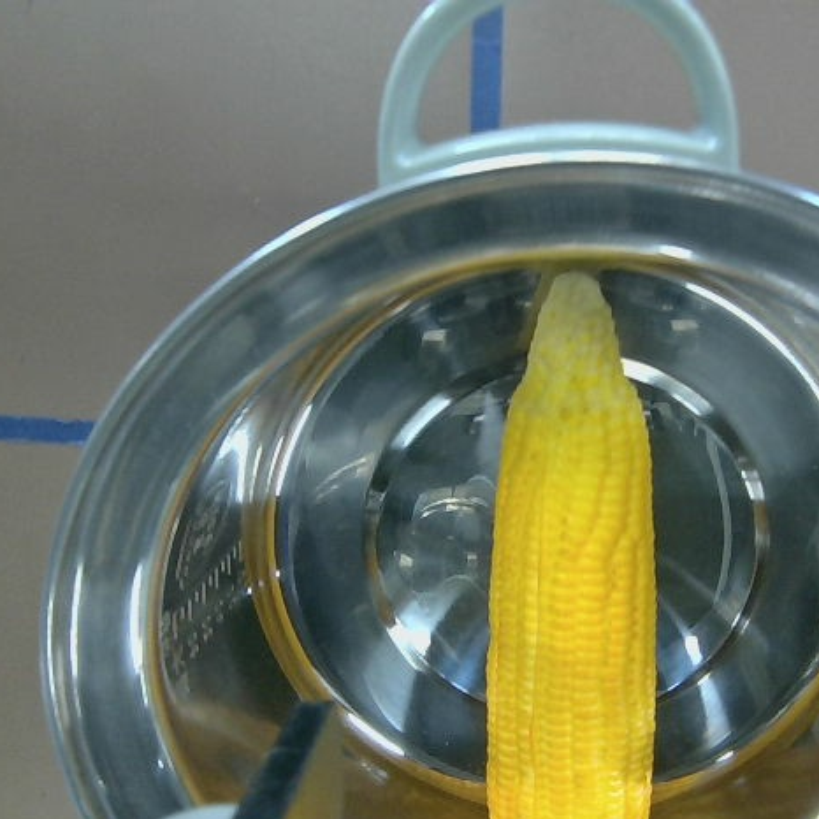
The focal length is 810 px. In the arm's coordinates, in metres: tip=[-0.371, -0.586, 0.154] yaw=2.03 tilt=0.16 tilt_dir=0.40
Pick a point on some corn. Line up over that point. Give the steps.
Corn: at (570, 663)
Where the gripper would land: (566, 581)
Gap right in the image ≈ 0.001 m
Gap up in the image ≈ -0.024 m
Image right, in the arm's axes = (cos(yaw), sin(yaw)) = (cos(2.03), sin(2.03)) = (-0.443, 0.896)
Image up, in the arm's axes = (-sin(yaw), cos(yaw)) = (-0.896, -0.443)
Move = gap right · image right + gap up · image up = 0.001 · (-0.443, 0.896) + (-0.024) · (-0.896, -0.443) = (0.021, 0.012) m
Goal = tip + move = (-0.371, -0.586) + (0.021, 0.012) = (-0.350, -0.574) m
Length of the move = √(0.021² + 0.012²) = 0.024 m
Lined up already (within 0.02 m)? 0.024 ≥ 0.02, so no
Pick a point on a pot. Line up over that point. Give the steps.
Pot: at (273, 536)
Where the gripper would land: (566, 581)
Gap right in the image ≈ -0.092 m
Gap up in the image ≈ -0.005 m (measured in the arm's xy plane; from this camera angle, the point appears above the landing spot)
Image right, in the arm's axes = (cos(yaw), sin(yaw)) = (cos(2.03), sin(2.03)) = (-0.443, 0.896)
Image up, in the arm's axes = (-sin(yaw), cos(yaw)) = (-0.896, -0.443)
Move = gap right · image right + gap up · image up = -0.092 · (-0.443, 0.896) + (-0.005) · (-0.896, -0.443) = (0.045, -0.080) m
Goal = tip + move = (-0.371, -0.586) + (0.045, -0.080) = (-0.326, -0.666) m
Length of the move = √(0.045² + (-0.080)²) = 0.092 m
Lined up already (within 0.02 m)? 0.092 ≥ 0.02, so no
